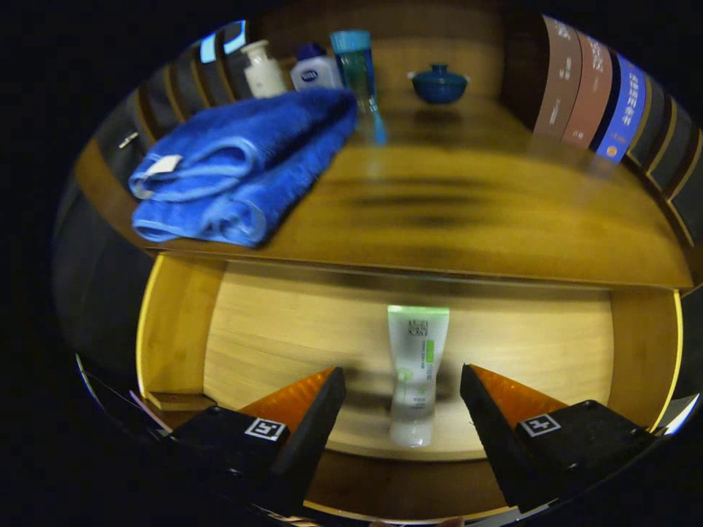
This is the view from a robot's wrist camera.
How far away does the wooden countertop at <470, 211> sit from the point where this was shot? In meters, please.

Around 0.124m.

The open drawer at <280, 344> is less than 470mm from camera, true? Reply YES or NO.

YES.

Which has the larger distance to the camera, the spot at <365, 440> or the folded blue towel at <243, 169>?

The spot at <365, 440>.

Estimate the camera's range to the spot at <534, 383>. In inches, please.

Around 5.9in.

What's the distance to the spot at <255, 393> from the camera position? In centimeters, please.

Around 22.0cm.

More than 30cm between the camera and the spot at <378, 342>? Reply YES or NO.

NO.

